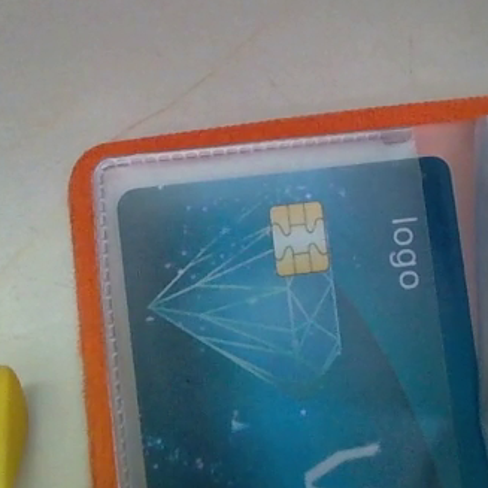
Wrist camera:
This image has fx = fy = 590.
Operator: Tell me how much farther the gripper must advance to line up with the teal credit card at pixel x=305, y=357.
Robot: 0.005 meters
